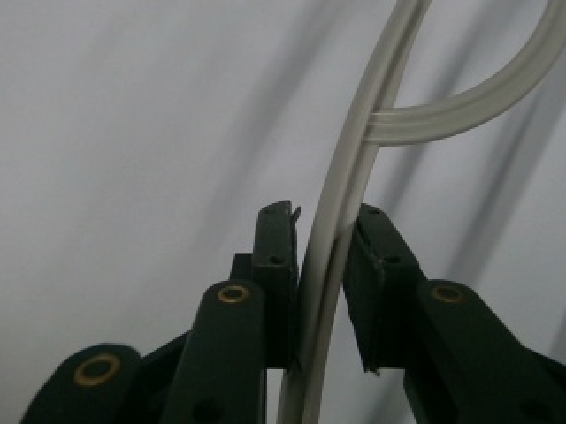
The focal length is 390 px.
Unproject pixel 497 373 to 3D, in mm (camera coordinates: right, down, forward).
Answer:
(30, 23, 54)

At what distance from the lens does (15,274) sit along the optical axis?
176 mm

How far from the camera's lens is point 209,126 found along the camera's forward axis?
0.185m

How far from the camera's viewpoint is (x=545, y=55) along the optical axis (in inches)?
3.36

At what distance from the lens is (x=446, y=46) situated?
0.182 metres

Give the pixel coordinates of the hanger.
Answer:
(347, 204)

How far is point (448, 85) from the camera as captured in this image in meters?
0.177

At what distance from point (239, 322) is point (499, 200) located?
13.9cm

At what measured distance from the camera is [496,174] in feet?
0.538

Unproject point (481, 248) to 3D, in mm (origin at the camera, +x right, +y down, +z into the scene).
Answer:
(81, 15, 157)

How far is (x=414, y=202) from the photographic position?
165 millimetres

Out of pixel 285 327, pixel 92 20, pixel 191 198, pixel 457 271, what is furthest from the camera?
pixel 92 20

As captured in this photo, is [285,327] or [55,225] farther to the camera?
[55,225]

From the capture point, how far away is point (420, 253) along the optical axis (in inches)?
6.26

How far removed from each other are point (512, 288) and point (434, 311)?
0.107m

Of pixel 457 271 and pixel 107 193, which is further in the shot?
pixel 107 193

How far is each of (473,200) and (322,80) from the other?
88mm

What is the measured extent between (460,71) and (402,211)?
73 millimetres
